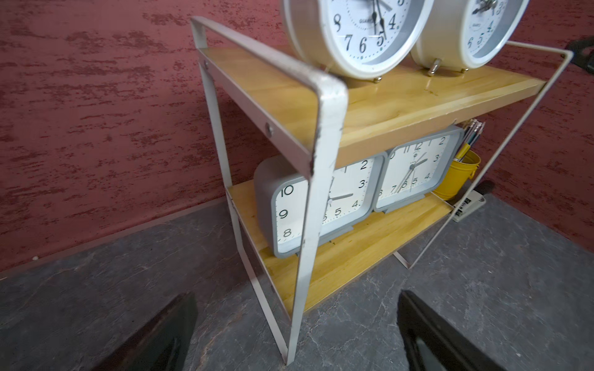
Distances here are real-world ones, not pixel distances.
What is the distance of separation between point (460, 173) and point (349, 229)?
436mm

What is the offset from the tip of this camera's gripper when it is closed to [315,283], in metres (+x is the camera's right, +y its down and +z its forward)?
(0.022, 0.049, 0.128)

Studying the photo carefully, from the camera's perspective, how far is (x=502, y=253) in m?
0.47

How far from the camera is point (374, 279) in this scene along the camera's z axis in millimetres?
400

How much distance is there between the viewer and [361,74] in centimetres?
12.9

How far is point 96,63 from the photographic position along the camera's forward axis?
301 millimetres

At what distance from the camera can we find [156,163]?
0.42m

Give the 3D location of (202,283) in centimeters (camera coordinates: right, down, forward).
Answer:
(-16.5, 16.6, 37.2)

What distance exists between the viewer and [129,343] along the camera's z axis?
6.6 cm

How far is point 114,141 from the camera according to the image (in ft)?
1.20

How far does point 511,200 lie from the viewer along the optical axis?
63.6 centimetres

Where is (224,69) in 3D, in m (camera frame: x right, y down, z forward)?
(-0.054, -0.082, 0.159)

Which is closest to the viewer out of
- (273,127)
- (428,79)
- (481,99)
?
(273,127)

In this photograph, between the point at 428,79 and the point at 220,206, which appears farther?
the point at 220,206

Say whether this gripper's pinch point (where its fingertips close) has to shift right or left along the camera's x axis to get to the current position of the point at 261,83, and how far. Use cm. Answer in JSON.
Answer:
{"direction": "left", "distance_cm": 2.3}

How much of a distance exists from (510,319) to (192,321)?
20.86 inches

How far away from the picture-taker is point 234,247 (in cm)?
42.8

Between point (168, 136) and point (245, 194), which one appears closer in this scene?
point (245, 194)

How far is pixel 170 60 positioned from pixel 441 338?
0.44 metres

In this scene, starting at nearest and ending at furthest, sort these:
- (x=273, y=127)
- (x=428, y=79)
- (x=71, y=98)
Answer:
(x=273, y=127) < (x=428, y=79) < (x=71, y=98)

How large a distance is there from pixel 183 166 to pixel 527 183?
924 mm

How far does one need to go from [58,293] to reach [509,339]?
2.453ft

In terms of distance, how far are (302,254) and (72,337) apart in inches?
16.28

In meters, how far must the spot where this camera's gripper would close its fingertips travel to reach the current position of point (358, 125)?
0.09

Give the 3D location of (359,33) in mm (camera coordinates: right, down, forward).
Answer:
(40, -86, 128)

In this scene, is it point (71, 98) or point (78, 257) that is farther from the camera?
point (78, 257)

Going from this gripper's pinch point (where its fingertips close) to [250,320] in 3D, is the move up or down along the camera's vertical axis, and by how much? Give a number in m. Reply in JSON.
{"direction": "down", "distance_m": 0.156}
